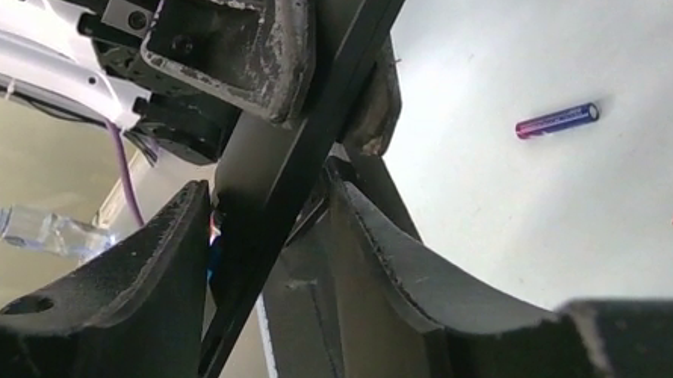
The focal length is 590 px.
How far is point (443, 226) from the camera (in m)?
0.37
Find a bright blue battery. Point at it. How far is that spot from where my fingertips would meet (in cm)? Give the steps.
Where the fingertips would meet: at (270, 191), depth ≈ 14.9 cm
Bright blue battery: at (579, 115), depth ≈ 30.3 cm
Forward = object depth - fingertip depth = 30.3 - 14.9 = 15.4 cm
Right of the fingertips ≈ 15.8 cm
Down from the fingertips ≈ -2.1 cm
Total distance = √(forward² + right² + down²) = √(15.4² + 15.8² + (-2.1)²) = 22.2 cm
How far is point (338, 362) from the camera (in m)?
0.39
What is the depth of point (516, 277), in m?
0.31
